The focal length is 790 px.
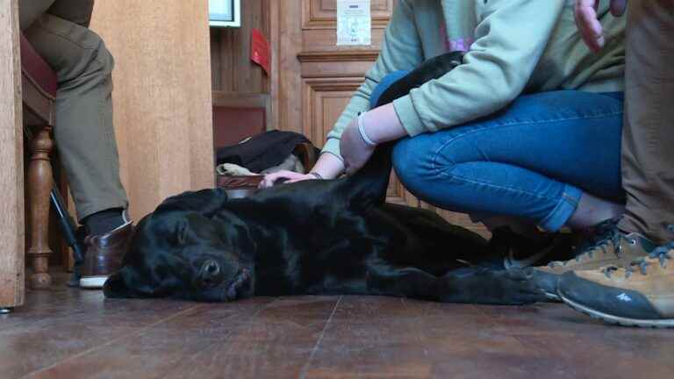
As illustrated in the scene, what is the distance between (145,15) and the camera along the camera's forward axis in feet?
7.84

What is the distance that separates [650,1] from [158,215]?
983mm

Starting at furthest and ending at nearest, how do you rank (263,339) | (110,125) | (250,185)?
(250,185) > (110,125) > (263,339)

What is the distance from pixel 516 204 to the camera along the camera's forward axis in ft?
5.01

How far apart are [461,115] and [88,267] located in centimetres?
103

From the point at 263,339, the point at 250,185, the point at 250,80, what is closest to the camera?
the point at 263,339

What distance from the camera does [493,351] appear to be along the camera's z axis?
2.86ft

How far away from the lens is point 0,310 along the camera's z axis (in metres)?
1.36

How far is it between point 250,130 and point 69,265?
1306 millimetres

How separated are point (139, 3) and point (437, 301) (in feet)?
4.81

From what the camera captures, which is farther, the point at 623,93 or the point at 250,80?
the point at 250,80

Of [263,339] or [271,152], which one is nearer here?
[263,339]

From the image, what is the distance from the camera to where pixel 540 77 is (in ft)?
4.98

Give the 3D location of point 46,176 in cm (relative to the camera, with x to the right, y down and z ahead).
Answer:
(-75, -3, 204)

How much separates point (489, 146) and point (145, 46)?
4.30 ft

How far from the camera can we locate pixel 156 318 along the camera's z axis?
1252 millimetres

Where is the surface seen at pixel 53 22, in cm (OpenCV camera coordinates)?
(-70, -41, 195)

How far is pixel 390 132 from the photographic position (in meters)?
1.48

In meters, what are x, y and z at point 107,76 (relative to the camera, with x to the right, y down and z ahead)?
(-0.61, -0.30, 2.07)

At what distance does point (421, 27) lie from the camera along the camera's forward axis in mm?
1757

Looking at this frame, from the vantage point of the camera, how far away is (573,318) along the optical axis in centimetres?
113

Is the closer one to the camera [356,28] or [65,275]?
[65,275]

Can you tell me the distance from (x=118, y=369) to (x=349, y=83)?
10.3 feet
